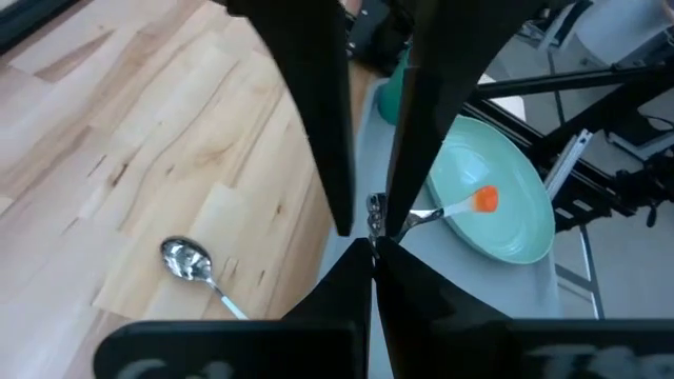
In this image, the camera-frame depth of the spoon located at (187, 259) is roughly 31.0 cm.
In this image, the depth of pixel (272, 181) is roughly 39.4 cm.
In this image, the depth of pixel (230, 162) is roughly 38.1 cm.
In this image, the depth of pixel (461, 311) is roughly 6.1 cm.
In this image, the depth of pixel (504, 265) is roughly 49.4 cm.
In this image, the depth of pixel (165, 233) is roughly 31.9 cm.
